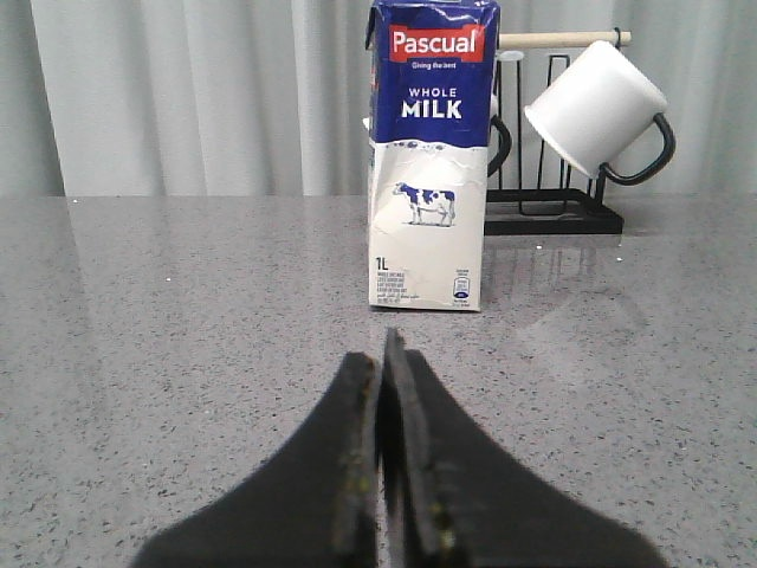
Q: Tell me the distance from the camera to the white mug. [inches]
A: In camera coordinates, the white mug has a depth of 19.3 inches.
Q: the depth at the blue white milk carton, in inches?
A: The z-distance from the camera to the blue white milk carton is 13.4 inches.
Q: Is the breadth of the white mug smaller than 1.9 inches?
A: no
